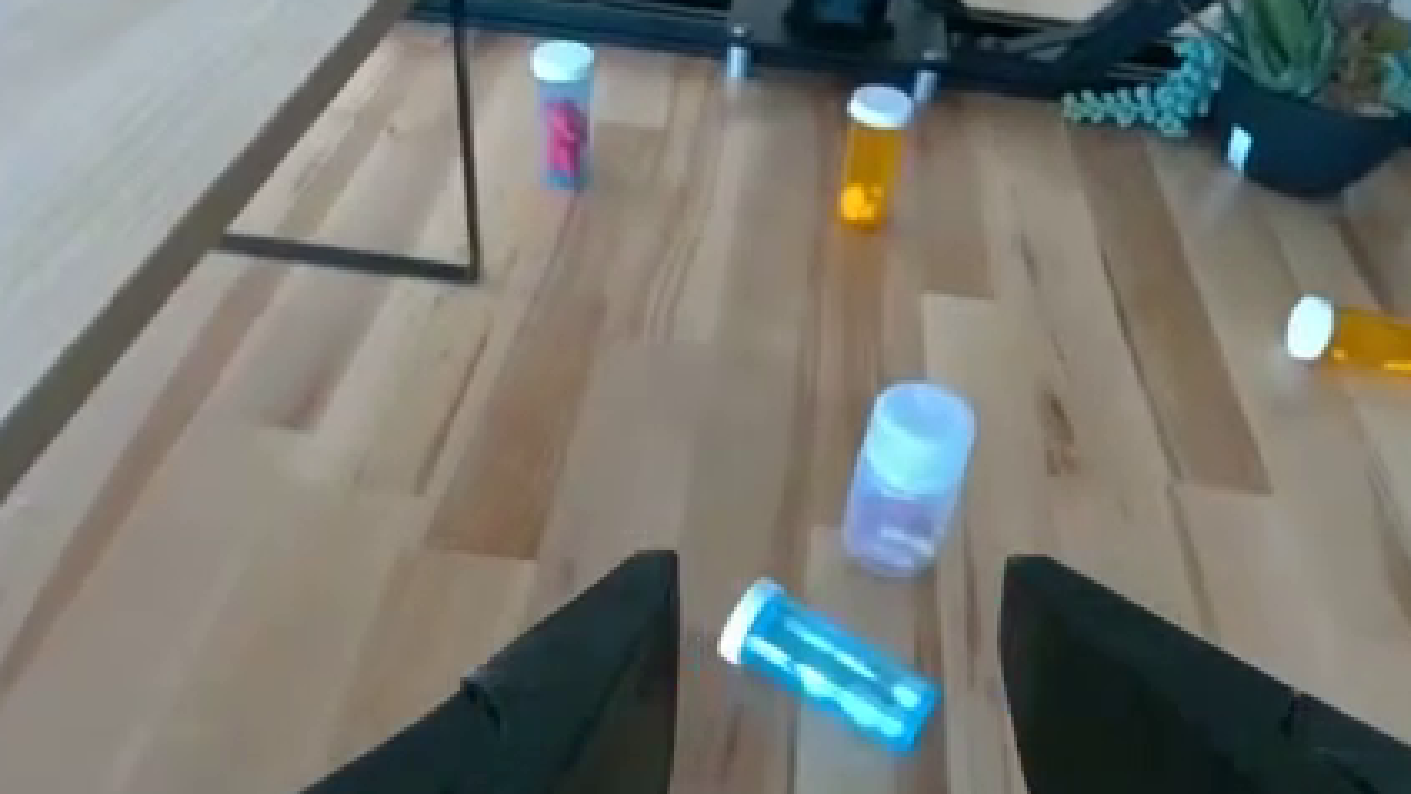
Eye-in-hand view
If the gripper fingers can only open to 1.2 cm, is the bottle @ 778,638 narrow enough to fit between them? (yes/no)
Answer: no
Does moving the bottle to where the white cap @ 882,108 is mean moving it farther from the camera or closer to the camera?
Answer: farther
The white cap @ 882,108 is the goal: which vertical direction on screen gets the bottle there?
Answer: up
